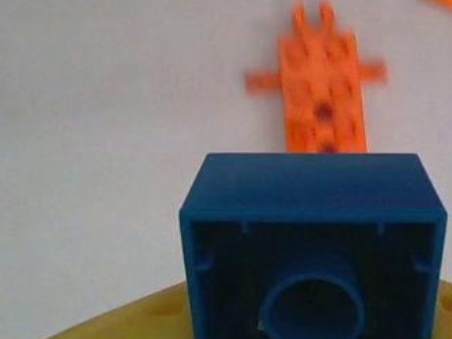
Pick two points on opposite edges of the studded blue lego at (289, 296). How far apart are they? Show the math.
Physical size: about 2.9 cm
Endpoints: (190, 296), (434, 296)
Apparent size = 434 - 190 = 244 px
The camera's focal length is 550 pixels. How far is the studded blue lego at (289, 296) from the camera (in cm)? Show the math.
Distance from the camera = focal length * physical size / apparent size = 550 * 2.9 / 244 = 6.5 cm
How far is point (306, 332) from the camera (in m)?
0.071
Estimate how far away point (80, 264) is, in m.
0.224
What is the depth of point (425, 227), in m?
0.067
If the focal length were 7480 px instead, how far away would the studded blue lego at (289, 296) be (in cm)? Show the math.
Distance from the camera = focal length * physical size / apparent size = 7480 * 2.9 / 244 = 88.9 cm
